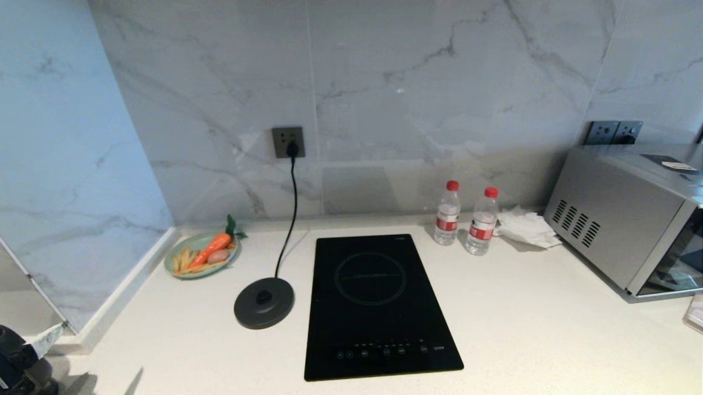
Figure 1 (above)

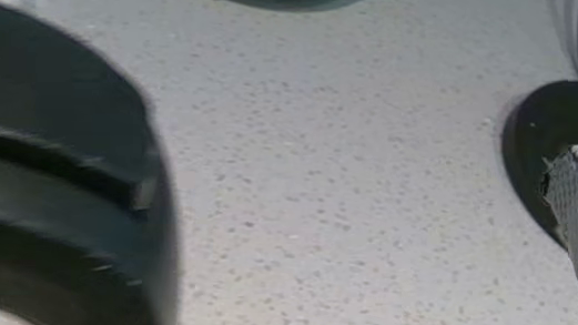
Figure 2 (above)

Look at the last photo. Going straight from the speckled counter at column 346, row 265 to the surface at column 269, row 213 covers 0.05 metres.
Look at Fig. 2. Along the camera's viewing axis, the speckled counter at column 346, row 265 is 0.36 metres out.
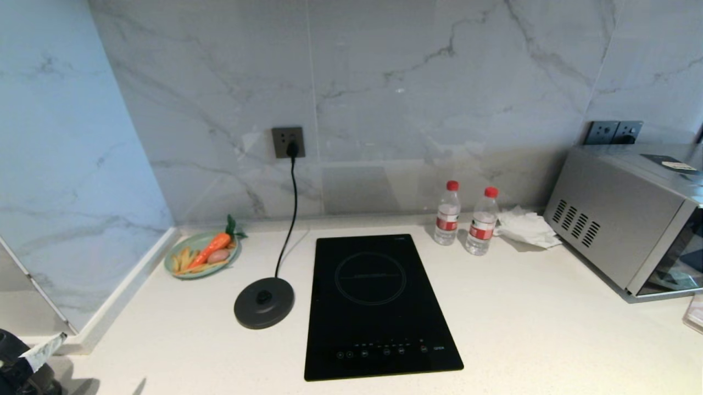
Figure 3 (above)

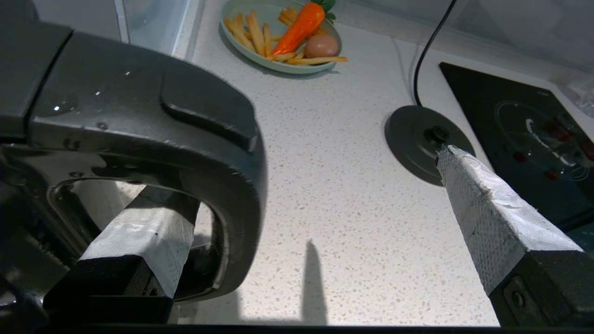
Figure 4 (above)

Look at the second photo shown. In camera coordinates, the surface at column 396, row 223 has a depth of 0.39 metres.
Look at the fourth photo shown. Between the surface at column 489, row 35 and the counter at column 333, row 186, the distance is 0.59 metres.
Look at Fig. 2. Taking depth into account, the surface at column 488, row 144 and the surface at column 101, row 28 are 0.24 metres apart.
